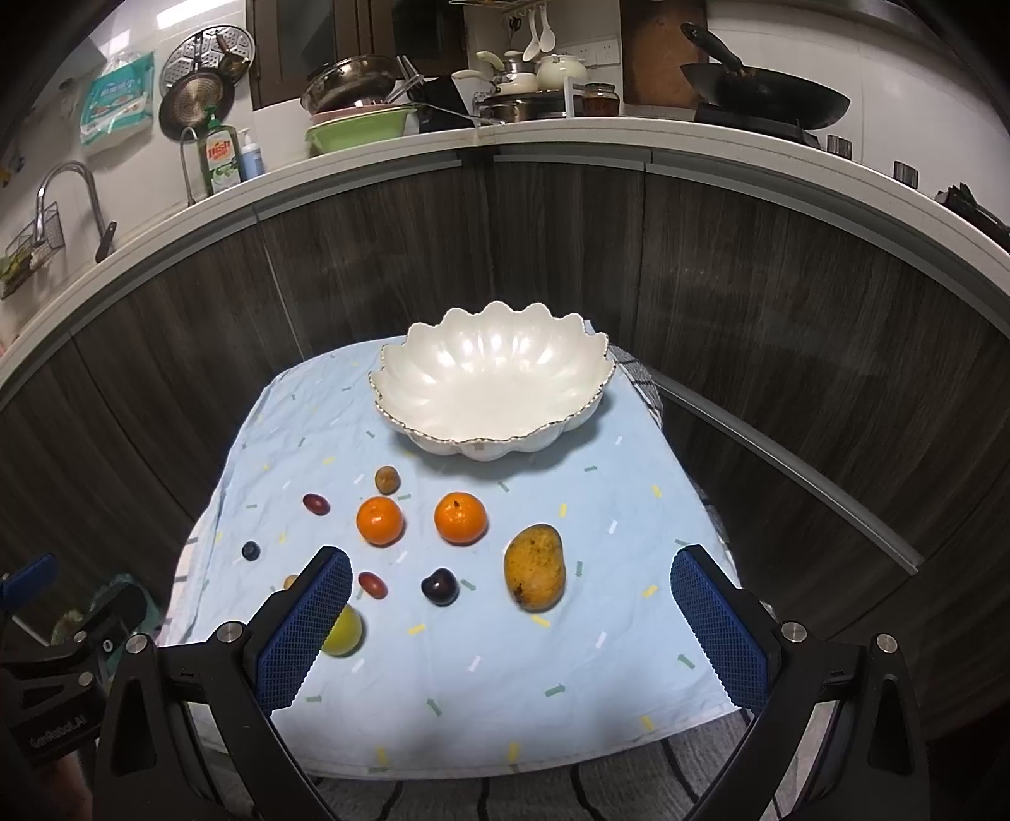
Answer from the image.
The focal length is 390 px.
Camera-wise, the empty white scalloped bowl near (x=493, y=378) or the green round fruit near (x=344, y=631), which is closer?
green round fruit

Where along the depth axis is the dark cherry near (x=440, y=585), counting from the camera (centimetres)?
29.2

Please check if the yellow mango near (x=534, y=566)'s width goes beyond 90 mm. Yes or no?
No

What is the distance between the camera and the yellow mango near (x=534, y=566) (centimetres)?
28.5

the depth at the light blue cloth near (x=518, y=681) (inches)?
9.6

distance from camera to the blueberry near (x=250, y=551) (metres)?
0.325

